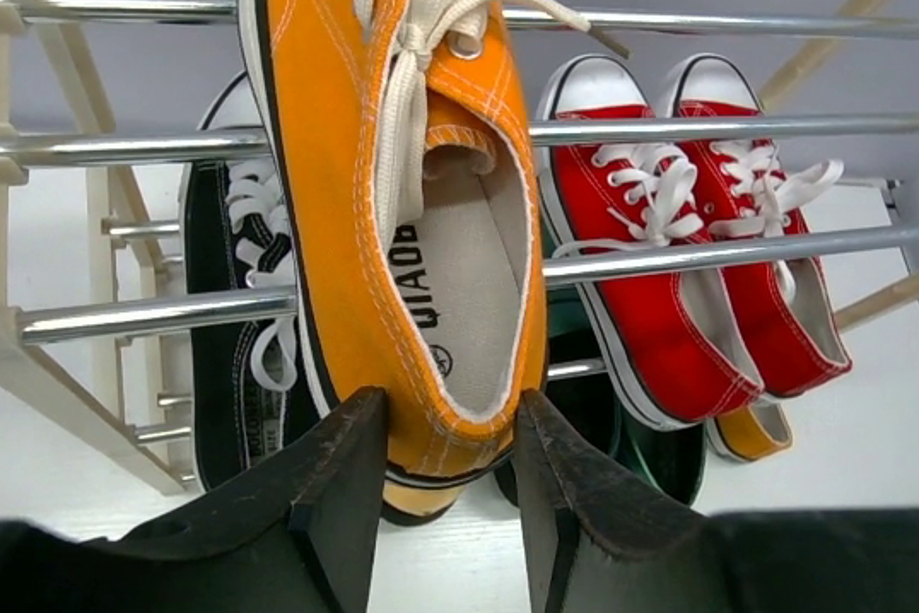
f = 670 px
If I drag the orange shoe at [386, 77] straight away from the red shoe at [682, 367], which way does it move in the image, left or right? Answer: Left
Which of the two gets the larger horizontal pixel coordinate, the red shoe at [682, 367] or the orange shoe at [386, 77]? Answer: The red shoe
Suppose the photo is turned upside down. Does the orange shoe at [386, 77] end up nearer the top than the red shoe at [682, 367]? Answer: No
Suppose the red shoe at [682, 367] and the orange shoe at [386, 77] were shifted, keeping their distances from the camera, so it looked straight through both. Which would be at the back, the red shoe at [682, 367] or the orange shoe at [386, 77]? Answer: The red shoe
